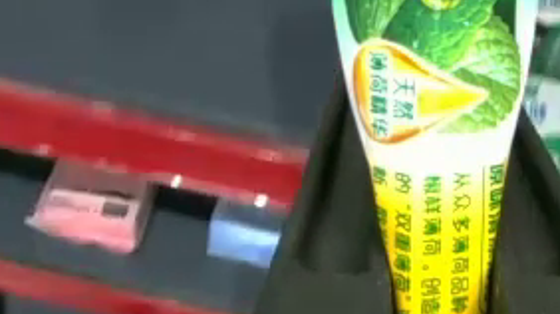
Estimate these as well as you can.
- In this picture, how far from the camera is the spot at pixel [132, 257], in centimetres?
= 76.4
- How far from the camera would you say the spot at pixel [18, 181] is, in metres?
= 0.806
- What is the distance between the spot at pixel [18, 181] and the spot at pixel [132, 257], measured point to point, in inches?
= 6.6
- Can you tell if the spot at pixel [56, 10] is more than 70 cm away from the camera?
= nope
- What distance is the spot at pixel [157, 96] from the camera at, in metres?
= 0.368
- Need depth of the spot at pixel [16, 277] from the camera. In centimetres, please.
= 77.3
